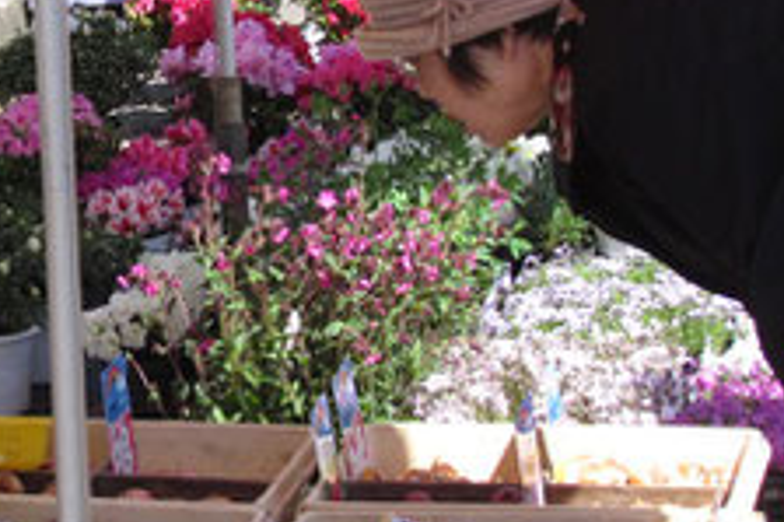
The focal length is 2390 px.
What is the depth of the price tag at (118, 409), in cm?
428.5
